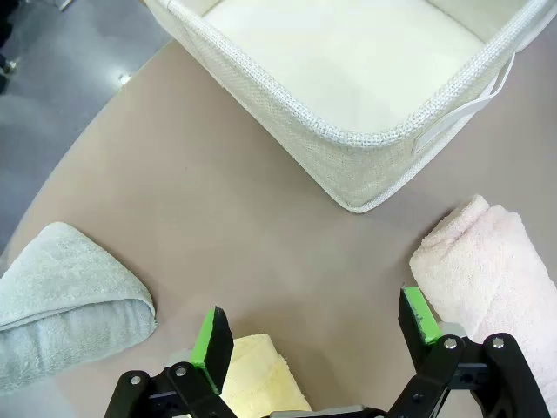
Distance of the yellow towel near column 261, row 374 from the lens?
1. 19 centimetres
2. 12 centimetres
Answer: 1
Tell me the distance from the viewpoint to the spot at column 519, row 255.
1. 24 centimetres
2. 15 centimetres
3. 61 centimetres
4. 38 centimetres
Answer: 2
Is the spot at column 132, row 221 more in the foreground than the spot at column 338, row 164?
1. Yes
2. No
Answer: 2
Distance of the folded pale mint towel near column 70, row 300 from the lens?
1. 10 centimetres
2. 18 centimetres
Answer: 2
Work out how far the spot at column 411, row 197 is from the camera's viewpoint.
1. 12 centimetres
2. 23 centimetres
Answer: 2
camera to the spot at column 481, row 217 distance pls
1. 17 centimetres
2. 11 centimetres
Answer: 1
